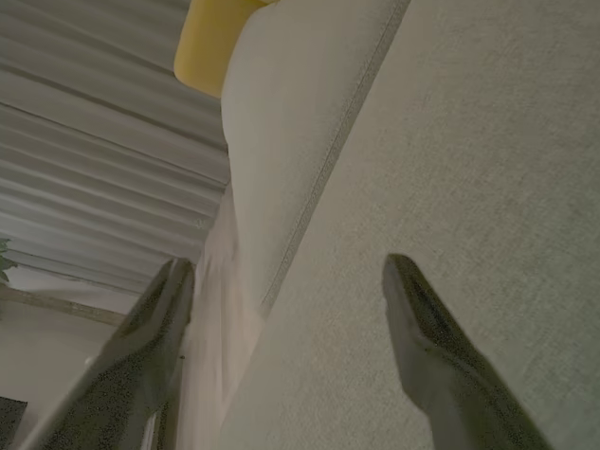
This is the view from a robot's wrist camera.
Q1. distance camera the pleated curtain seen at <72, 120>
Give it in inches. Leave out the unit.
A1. 139

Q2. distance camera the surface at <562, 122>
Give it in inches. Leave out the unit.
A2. 7

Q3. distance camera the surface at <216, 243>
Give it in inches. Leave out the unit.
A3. 134

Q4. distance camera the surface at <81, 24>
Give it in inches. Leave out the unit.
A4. 130

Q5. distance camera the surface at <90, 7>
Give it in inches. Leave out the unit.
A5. 129

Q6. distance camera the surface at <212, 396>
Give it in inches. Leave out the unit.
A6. 84

